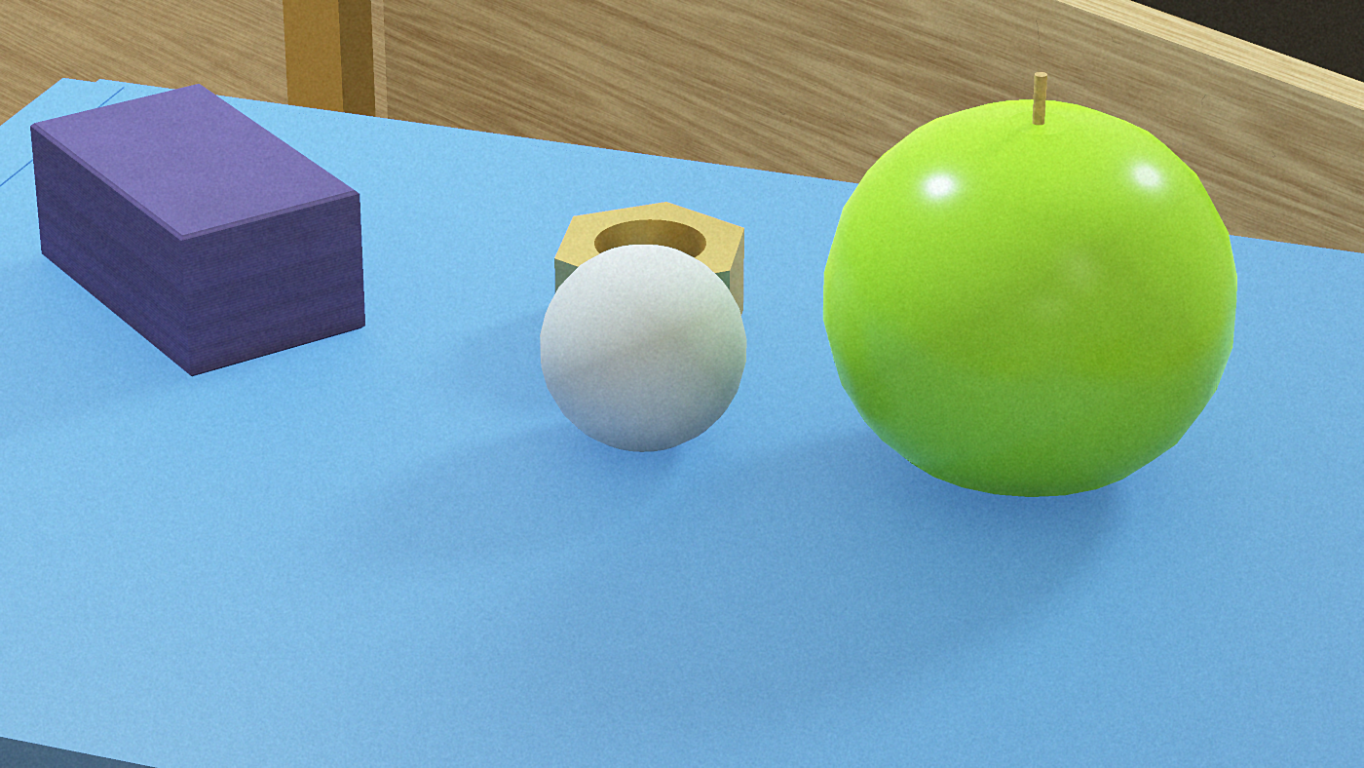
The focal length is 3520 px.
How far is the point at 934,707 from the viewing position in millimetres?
642

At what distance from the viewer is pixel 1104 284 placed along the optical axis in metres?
0.67

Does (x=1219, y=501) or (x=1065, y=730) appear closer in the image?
(x=1065, y=730)

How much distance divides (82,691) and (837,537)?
0.15m

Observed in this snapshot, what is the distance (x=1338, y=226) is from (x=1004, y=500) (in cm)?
55.4

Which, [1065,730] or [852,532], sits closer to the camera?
[1065,730]

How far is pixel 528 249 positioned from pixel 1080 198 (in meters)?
0.18

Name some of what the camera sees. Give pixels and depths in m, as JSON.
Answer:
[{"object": "box", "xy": [199, 227], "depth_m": 0.747}]

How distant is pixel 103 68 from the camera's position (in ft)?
14.90

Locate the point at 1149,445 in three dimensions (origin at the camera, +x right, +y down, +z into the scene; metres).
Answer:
(0.091, 0.012, 0.688)

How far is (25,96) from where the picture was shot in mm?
4458

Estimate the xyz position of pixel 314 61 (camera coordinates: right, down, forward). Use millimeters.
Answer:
(-289, -253, 2769)

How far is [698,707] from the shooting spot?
642mm

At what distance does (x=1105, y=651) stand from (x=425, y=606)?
5.09 inches

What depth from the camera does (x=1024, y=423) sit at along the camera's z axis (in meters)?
0.67

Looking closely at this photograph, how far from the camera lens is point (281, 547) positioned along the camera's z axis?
693 mm

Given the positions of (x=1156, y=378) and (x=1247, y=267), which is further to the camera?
(x=1247, y=267)

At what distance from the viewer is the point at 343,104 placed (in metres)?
2.76
